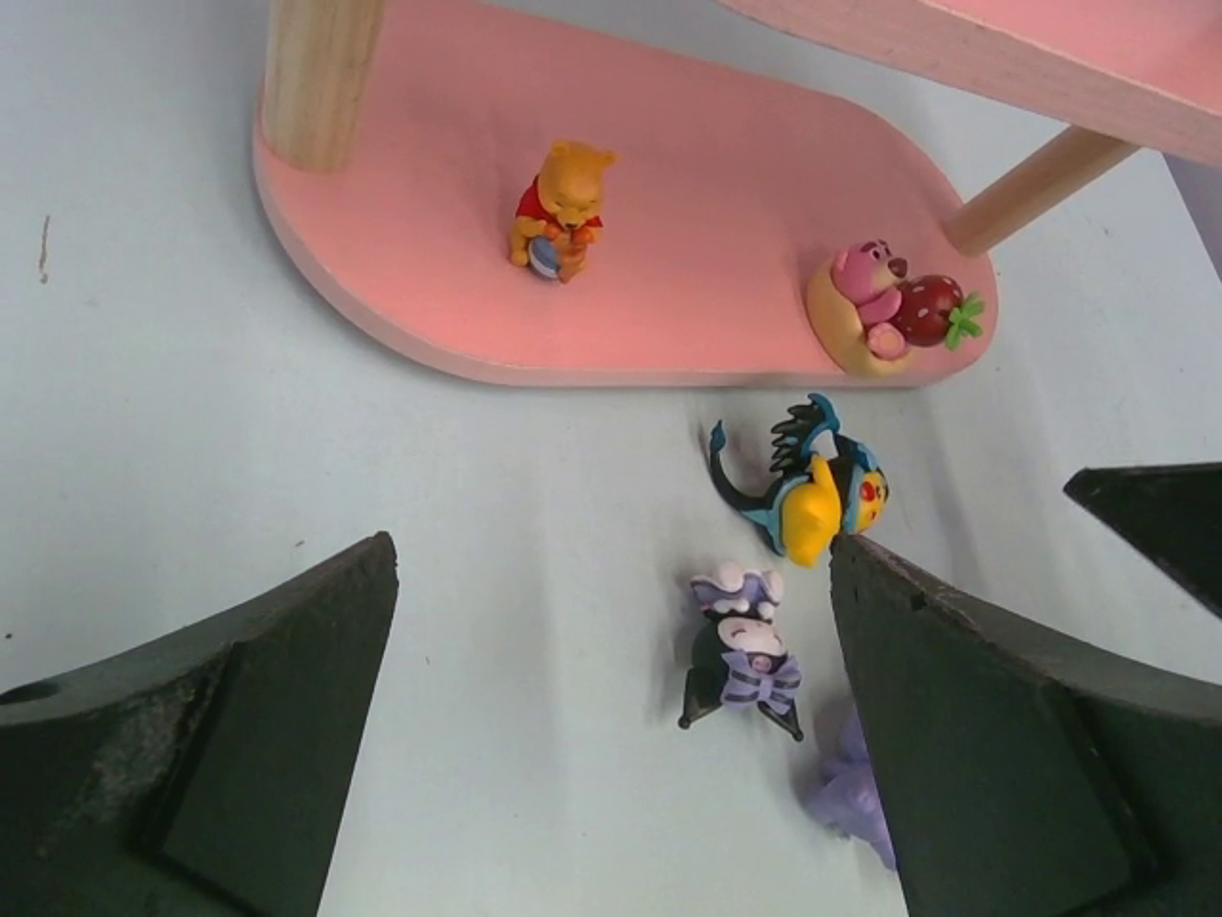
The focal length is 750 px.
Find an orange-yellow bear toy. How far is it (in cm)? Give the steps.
Location: (558, 220)
Opposite edges: (540, 275), (583, 144)
Apparent span = √((583 - 540)² + (275 - 144)²) = 138 px
Physical span ≈ 4.9 cm
Depth = focal length · physical span / apparent span = 750 · 4.9 / 138 = 26.6 cm
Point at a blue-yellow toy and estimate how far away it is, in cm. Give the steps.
Location: (821, 497)
Opposite edges: (744, 514), (841, 435)
Apparent span = √((841 - 744)² + (514 - 435)²) = 125 px
Physical span ≈ 5.4 cm
Depth = focal length · physical span / apparent span = 750 · 5.4 / 125 = 32.4 cm
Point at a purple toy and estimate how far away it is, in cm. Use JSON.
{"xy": [846, 803], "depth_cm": 27.0}
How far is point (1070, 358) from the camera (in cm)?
50.5
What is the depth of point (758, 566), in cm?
32.1
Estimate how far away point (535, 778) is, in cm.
24.8
